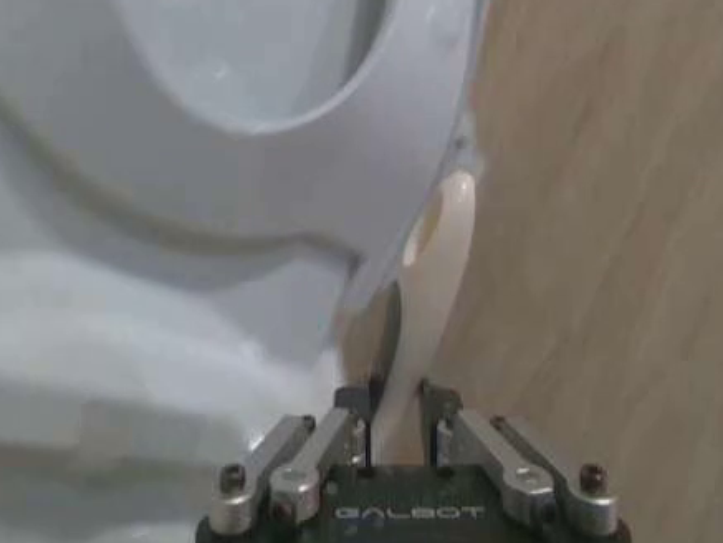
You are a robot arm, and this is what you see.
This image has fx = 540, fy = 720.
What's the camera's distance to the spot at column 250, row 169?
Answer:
13.6 inches.
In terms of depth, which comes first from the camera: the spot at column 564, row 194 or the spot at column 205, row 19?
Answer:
The spot at column 205, row 19.
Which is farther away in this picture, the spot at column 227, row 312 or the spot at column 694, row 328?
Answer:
The spot at column 694, row 328.
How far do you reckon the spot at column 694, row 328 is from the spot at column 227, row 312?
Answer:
18.3 inches.
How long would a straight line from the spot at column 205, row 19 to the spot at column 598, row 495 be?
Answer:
12.7 inches.
